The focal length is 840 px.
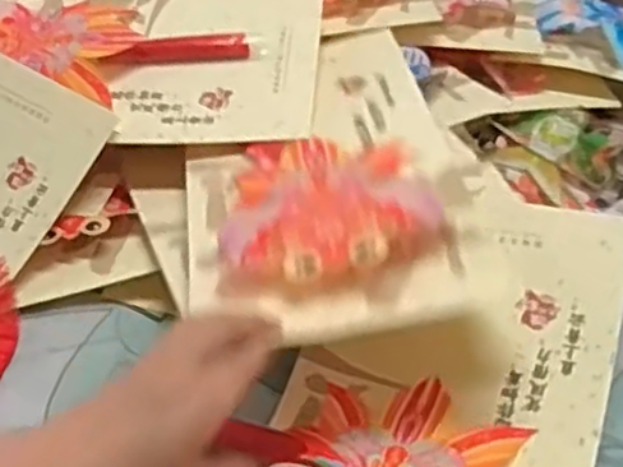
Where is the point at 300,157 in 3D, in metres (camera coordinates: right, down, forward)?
(-0.009, -0.051, 0.562)

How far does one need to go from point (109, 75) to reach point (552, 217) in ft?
1.083

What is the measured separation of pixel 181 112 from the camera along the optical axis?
612mm

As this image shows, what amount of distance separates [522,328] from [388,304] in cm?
10.5

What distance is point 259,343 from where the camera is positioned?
0.419 metres

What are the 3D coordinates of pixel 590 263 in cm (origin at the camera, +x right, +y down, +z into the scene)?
(16.0, 1.6, 52.8)

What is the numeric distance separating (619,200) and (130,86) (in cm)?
39.4

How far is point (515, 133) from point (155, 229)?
308 mm

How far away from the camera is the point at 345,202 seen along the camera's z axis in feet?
1.653

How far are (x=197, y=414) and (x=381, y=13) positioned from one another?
459mm

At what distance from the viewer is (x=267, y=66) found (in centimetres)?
63.6

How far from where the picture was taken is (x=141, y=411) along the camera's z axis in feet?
1.185

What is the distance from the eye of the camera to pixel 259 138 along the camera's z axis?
60.1 cm

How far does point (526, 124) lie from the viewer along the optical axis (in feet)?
2.365

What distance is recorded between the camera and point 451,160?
54.7 centimetres

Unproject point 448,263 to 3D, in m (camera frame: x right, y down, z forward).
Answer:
(0.071, 0.015, 0.471)

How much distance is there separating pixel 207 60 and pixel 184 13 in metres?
0.056

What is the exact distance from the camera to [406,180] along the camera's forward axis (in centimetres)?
51.8
